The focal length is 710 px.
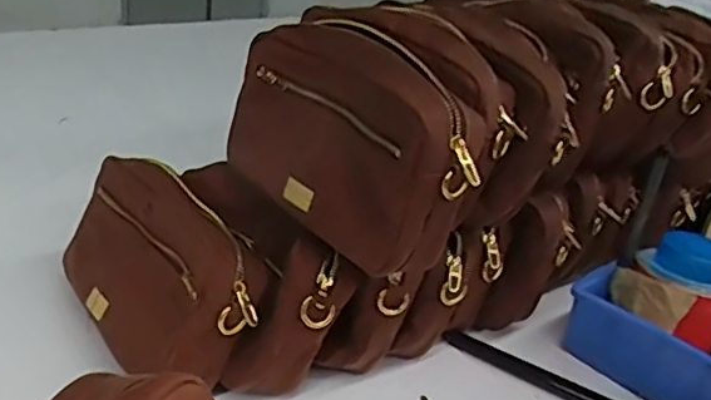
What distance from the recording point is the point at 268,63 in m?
0.523

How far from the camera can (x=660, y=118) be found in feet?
2.124

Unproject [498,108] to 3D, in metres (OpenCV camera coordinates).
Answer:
(0.094, -0.060, 0.482)

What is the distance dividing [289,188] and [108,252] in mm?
158

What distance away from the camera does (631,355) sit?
571 mm

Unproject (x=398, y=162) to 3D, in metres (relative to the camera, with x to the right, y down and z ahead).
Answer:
(0.025, -0.023, 0.434)

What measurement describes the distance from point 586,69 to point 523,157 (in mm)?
122

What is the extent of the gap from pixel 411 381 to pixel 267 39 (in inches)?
11.15

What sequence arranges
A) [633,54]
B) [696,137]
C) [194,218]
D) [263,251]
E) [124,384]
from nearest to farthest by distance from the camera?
[124,384]
[194,218]
[263,251]
[633,54]
[696,137]

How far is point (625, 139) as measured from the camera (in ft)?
2.154

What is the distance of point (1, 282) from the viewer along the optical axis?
0.609 m

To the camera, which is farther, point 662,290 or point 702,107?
point 702,107

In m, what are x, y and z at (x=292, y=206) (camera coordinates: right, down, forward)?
(-0.044, 0.004, 0.502)

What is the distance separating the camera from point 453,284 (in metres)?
0.530

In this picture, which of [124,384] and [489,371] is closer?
[124,384]

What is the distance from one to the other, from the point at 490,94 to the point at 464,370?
23.2 centimetres

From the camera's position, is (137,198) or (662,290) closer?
(137,198)

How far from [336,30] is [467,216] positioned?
6.45 inches

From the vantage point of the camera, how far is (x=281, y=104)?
51.8 cm

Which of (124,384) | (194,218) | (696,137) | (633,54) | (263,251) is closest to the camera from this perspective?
(124,384)

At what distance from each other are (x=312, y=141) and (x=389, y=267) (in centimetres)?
10.7

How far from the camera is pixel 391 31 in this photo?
0.527 m

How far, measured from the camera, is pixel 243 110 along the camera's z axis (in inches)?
21.45
